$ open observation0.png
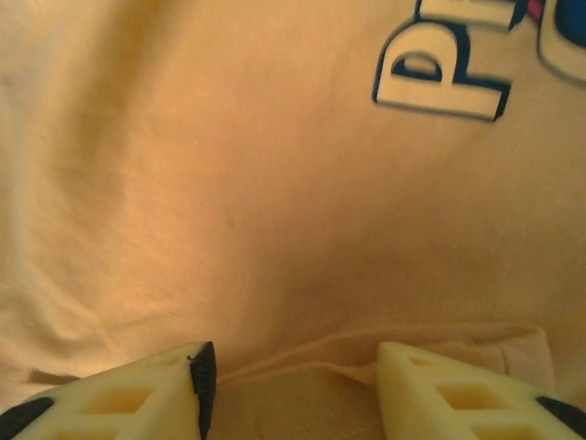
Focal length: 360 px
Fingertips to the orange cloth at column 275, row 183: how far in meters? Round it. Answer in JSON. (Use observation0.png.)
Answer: {"estimate_m": 0.05}
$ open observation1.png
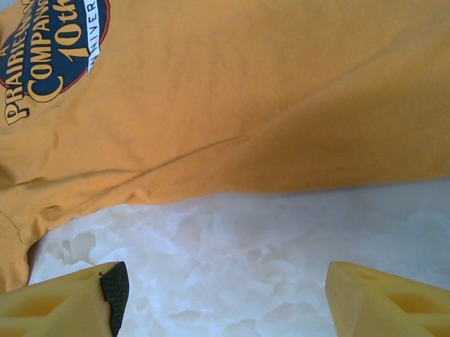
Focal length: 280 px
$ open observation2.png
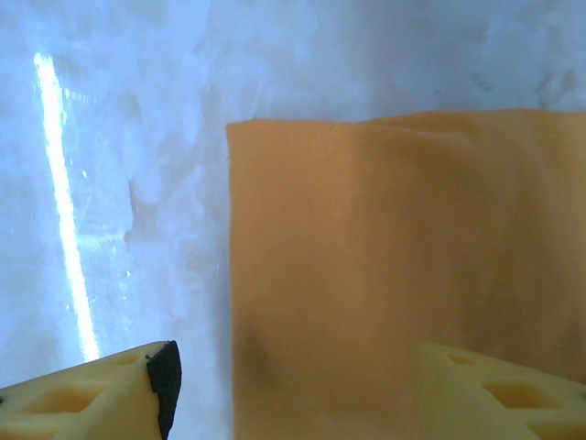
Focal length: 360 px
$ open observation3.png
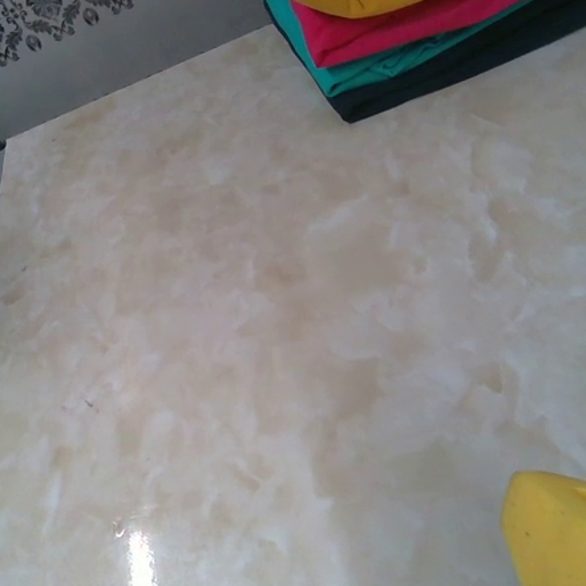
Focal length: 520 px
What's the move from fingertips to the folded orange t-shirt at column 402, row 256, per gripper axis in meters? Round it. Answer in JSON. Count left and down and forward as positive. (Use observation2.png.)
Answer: {"left_m": -0.04, "down_m": 0.00, "forward_m": 0.05}
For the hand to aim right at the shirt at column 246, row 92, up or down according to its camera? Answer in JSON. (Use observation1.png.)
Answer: {"estimate": "up"}
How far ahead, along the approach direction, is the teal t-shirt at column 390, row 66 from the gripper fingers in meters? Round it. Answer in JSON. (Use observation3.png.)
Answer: {"estimate_m": 0.28}
